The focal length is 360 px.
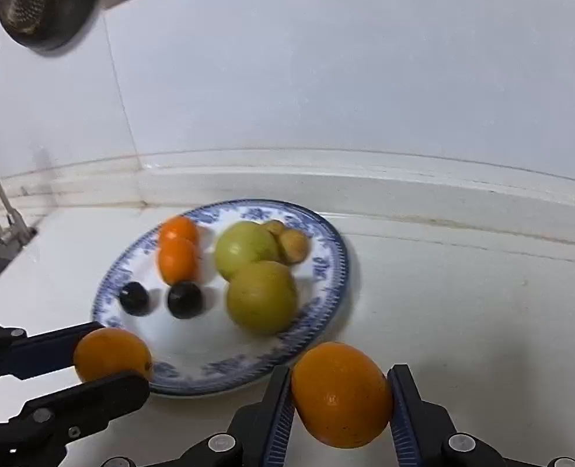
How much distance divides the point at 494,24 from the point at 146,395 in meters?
0.325

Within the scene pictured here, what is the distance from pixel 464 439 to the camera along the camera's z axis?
0.068 metres

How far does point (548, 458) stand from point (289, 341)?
17.8cm

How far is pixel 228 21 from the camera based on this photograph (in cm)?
28.2

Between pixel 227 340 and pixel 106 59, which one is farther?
pixel 106 59

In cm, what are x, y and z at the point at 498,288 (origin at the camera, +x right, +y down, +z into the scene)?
(16.5, 4.0, 24.5)

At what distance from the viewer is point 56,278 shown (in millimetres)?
342

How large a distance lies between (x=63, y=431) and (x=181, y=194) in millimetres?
330

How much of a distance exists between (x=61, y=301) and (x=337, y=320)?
27.3 centimetres

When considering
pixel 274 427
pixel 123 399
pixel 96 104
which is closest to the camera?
pixel 274 427

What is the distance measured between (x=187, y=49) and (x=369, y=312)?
292mm

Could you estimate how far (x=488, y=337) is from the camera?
8.29 inches

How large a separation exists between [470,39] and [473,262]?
0.187 m

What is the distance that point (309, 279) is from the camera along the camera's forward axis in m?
0.271

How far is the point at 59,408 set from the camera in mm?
97

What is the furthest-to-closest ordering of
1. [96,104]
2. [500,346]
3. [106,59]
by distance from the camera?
[96,104] > [106,59] > [500,346]

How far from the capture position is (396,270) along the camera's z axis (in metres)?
0.278

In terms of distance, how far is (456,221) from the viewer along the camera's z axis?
31.1 centimetres

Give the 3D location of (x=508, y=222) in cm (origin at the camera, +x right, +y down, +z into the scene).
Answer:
(20.3, -1.5, 28.9)

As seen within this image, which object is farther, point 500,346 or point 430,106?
point 430,106

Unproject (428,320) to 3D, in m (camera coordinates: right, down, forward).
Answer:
(0.098, 0.060, 0.232)

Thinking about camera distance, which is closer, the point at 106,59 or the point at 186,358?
the point at 186,358

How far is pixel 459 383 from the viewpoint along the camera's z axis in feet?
0.616
